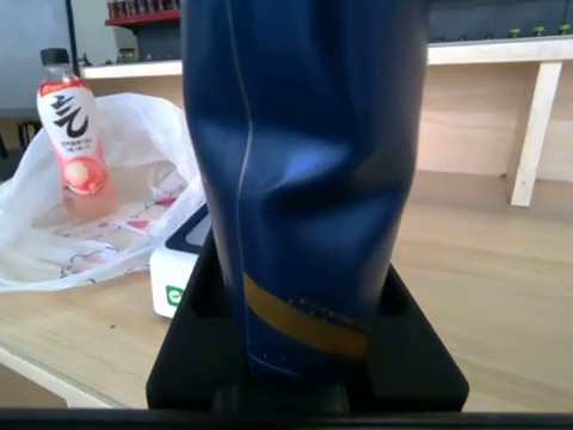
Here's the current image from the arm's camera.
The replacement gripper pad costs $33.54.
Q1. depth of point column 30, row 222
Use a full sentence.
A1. Looking through the camera, point column 30, row 222 is about 466mm away.

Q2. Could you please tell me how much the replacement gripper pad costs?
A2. The replacement gripper pad costs $33.54.

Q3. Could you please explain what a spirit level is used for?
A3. A spirit level is used to check whether a surface is perfectly horizontal or vertical.

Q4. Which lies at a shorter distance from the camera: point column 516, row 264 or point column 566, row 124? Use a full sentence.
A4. Of point column 516, row 264 and point column 566, row 124, the lower depth value goes to point column 516, row 264.

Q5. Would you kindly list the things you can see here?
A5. A shiny dark blue package, a black gripper, a pink drink bottle, a white plastic bag, a white device and a wooden table are in view.

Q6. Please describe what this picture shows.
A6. A shiny dark blue package with a gold stripe is close to the camera at a black gripper, above a light wooden table with other items in the background.

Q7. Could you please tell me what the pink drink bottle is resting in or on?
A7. A white plastic bag

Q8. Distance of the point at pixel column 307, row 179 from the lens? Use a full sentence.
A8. Looking through the camera, the point at pixel column 307, row 179 is about 53mm away.

